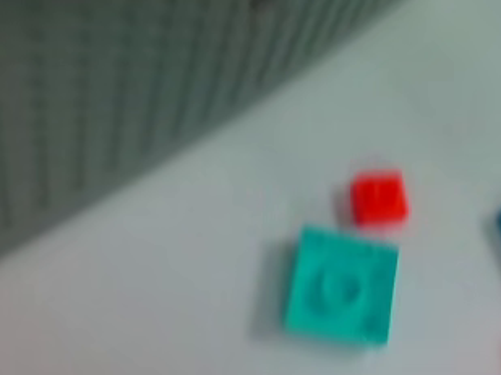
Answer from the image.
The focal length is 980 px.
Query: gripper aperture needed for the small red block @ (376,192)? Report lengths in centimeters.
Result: The small red block @ (376,192): about 2 cm.
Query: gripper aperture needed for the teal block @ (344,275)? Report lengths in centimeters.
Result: The teal block @ (344,275): about 3 cm.
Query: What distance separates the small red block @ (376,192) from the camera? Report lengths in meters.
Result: Looks like 0.33 m.
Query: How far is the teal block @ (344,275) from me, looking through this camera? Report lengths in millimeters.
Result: Maybe 311 mm.
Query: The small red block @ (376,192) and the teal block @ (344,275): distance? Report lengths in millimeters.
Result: My estimate is 30 mm.
